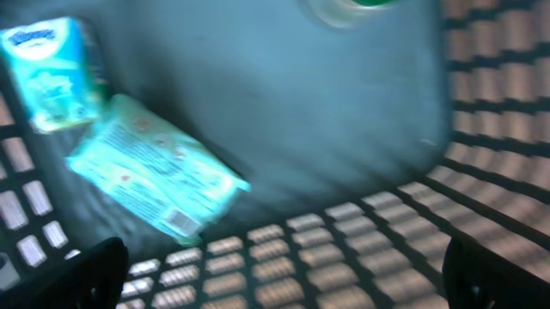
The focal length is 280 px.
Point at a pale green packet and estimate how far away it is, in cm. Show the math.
Location: (149, 166)
Edges: (93, 125), (220, 217)
Span in pixels = sqrt((220 - 93)**2 + (217 - 125)**2) = 157 px
Actual span ~ 12.4 cm
Distance = focal length * actual span / span in pixels = 280 * 12.4 / 157 = 22.1 cm
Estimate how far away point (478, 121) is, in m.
0.238
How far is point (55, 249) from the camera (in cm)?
21.5
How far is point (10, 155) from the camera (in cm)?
19.9
